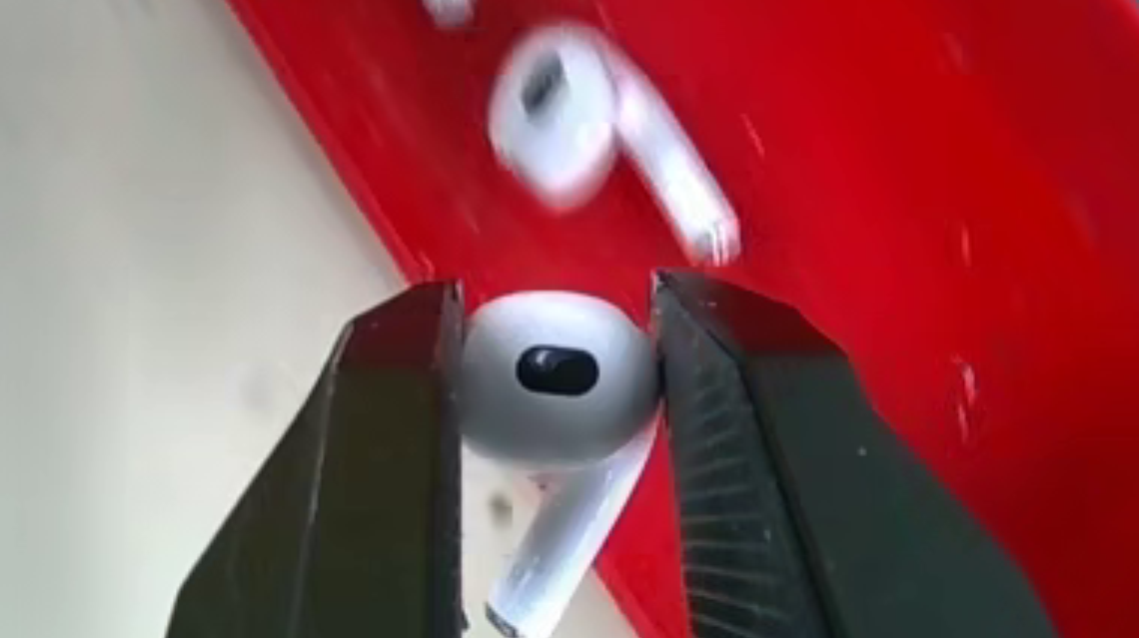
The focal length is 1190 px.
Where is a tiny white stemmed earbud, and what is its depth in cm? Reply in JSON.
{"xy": [576, 100], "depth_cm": 15.6}
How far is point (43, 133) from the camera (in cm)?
17.4
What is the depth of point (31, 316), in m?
0.17
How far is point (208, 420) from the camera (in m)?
0.17
